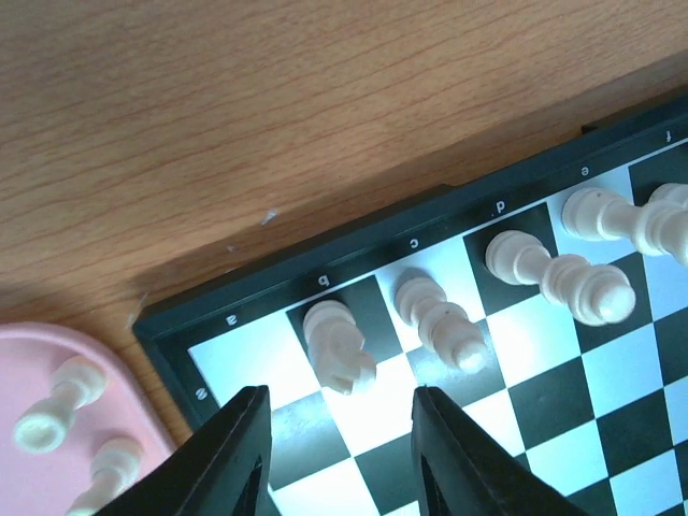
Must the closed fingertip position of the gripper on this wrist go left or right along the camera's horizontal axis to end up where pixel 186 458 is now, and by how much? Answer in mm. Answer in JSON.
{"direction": "left", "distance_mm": 23}

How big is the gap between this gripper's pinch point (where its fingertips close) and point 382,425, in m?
0.064

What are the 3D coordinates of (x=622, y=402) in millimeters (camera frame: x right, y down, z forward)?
(115, 58, 168)

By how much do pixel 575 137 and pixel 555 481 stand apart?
0.455ft

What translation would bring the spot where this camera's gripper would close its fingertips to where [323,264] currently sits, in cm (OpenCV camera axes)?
(-0.6, -3.3, 3.8)

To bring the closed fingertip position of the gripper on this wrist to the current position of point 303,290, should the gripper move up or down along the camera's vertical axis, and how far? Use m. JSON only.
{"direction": "up", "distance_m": 0.025}

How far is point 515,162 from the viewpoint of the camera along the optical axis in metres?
0.139

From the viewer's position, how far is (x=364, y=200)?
5.80 inches

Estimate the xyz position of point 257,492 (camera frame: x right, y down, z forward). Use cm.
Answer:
(-1.6, 4.6, 8.3)

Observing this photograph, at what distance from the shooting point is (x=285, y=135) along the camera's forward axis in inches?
5.42

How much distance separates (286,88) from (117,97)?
0.051 meters

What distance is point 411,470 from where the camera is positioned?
0.524 ft

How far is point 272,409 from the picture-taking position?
0.471 ft

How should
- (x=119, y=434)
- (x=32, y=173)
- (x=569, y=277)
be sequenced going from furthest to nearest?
(x=119, y=434)
(x=32, y=173)
(x=569, y=277)

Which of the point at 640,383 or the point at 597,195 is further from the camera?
the point at 640,383

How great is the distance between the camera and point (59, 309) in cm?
13.9

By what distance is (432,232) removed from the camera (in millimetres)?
137

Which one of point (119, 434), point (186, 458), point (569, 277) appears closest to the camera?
point (186, 458)

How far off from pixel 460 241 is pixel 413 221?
18 mm

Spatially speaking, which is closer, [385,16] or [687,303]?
[385,16]

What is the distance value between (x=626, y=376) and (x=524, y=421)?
45mm

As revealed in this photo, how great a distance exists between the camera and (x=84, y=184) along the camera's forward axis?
0.131 meters

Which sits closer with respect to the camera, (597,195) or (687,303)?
(597,195)

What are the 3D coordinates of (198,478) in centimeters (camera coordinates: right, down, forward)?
(-1.9, 3.0, 5.6)

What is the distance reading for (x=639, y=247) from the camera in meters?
0.117

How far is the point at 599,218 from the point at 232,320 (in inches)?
4.69

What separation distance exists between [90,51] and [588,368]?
0.664ft
